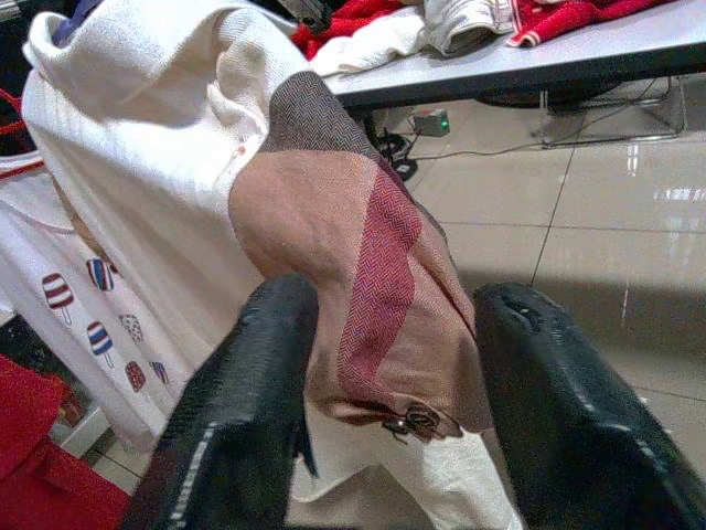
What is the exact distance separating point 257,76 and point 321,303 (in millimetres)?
92

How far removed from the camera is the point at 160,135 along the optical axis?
0.210 m

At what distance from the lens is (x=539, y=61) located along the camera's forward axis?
44.6 cm

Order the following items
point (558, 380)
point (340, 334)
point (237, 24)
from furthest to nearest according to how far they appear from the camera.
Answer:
point (237, 24) → point (340, 334) → point (558, 380)

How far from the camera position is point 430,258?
117 mm

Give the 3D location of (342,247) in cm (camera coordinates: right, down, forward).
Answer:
(-0.4, -0.5, 11.7)

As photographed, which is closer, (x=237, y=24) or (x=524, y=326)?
(x=524, y=326)

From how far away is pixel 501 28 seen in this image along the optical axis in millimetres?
528

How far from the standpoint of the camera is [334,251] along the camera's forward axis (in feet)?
0.386

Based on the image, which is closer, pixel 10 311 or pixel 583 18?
pixel 583 18

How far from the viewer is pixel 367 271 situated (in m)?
0.114

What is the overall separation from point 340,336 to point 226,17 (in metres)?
0.132

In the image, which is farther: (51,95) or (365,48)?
(365,48)

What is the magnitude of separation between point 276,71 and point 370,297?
90 millimetres

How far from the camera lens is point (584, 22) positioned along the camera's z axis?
18.92 inches

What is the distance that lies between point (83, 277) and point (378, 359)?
74.7cm

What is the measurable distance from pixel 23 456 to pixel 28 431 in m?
0.030

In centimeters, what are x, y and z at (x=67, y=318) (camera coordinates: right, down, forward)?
(-46.9, 8.4, 72.1)

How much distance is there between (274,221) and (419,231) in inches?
1.78

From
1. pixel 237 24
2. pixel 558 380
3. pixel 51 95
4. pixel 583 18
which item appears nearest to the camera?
pixel 558 380

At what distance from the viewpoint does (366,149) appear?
0.129 metres

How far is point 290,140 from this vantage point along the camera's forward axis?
0.469 feet

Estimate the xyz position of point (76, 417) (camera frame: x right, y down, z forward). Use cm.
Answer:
(-74.1, 39.9, 117.5)
